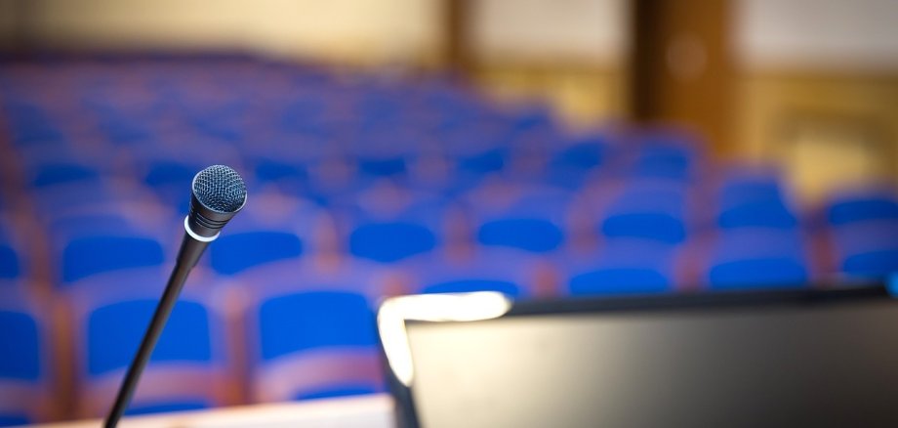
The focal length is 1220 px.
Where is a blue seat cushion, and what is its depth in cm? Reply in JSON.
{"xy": [132, 326], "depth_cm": 408.0}
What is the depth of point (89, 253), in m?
4.73
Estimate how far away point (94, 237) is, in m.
4.75
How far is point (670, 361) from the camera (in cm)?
245.5
